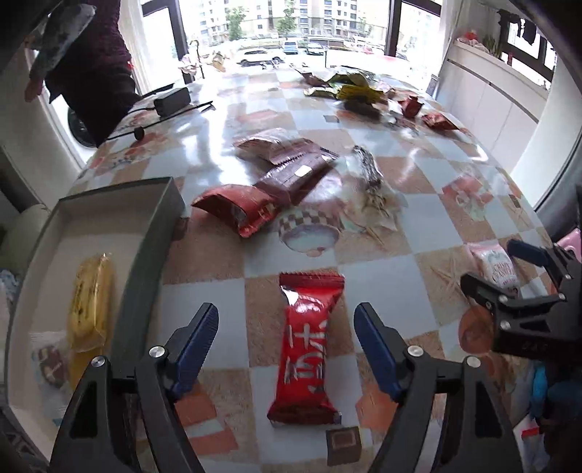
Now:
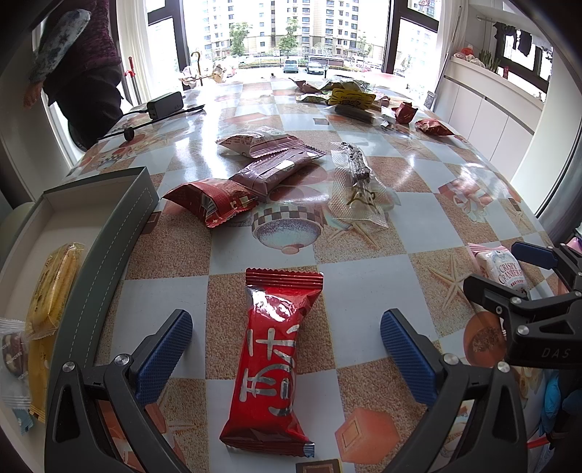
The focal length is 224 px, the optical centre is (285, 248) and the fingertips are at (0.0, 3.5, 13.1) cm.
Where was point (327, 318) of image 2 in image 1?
[347, 312]
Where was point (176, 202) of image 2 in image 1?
[204, 210]
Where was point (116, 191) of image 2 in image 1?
[140, 198]
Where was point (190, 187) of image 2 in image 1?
[219, 197]
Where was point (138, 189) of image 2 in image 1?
[168, 198]
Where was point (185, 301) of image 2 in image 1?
[224, 302]
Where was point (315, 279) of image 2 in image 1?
[338, 280]
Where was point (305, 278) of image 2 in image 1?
[330, 280]
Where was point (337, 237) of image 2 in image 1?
[353, 240]
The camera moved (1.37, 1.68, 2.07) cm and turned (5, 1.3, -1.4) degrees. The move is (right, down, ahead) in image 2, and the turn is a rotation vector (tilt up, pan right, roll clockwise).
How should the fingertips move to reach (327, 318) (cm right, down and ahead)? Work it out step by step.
In image 1: (347, 312)
Lens distortion: too large to triangulate
Estimated depth ≈ 11.3 cm
Right of the camera ≈ 2.2 cm
Down from the camera ≈ 3.7 cm
Offset = (right, down, depth) − fingertips = (2.2, 3.7, 11.3) − (0.0, 3.5, 13.1) = (2.2, 0.2, -1.8) cm
If I closed now, would that point be between the fingertips? maybe
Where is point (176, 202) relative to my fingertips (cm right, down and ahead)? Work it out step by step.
In image 1: (204, 210)
Lens distortion: too large to triangulate
Estimated depth ≈ 15.5 cm
Right of the camera ≈ -8.4 cm
Down from the camera ≈ -3.5 cm
Offset = (right, down, depth) − fingertips = (-8.4, -3.5, 15.5) − (0.0, 3.5, 13.1) = (-8.4, -7.0, 2.4) cm
If I closed now, would that point be between the fingertips? no
